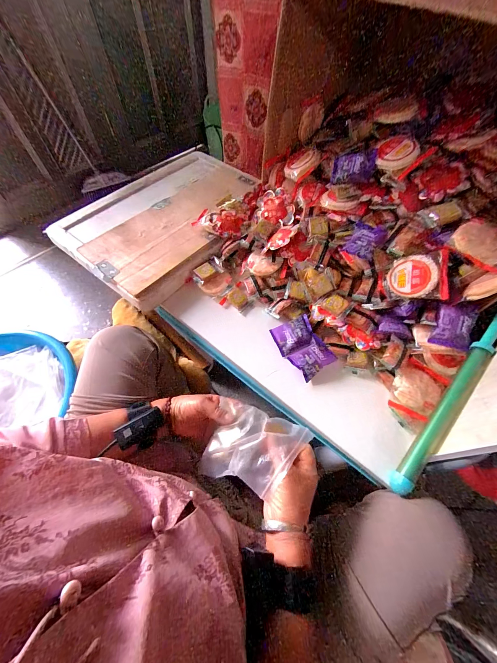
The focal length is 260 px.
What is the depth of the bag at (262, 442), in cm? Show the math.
Edges: (221, 400), (312, 438)
Physical span ≈ 15.5 cm
Span in the image = √((312 − 221)² + (438 − 400)²) = 99 px
Depth = focal length × physical span / span in the image = 260 × 15.5 / 99 = 40.7 cm
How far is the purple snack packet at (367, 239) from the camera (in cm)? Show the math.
Edges: (380, 225), (360, 258)
Physical span ≈ 7.6 cm
Span in the image = √((380 − 360)² + (258 − 225)²) = 39 px
Depth = focal length × physical span / span in the image = 260 × 7.6 / 39 = 50.7 cm
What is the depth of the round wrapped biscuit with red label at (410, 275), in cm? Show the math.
Edges: (380, 282), (448, 282)
Physical span ≈ 12.7 cm
Span in the image = 448 − 380 = 68 px
Depth = focal length × physical span / span in the image = 260 × 12.7 / 68 = 48.6 cm
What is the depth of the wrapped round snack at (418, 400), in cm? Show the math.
Edges: (438, 373), (402, 426)
Physical span ≈ 11.7 cm
Span in the image = √((438 − 402)² + (426 − 373)²) = 64 px
Depth = focal length × physical span / span in the image = 260 × 11.7 / 64 = 47.5 cm
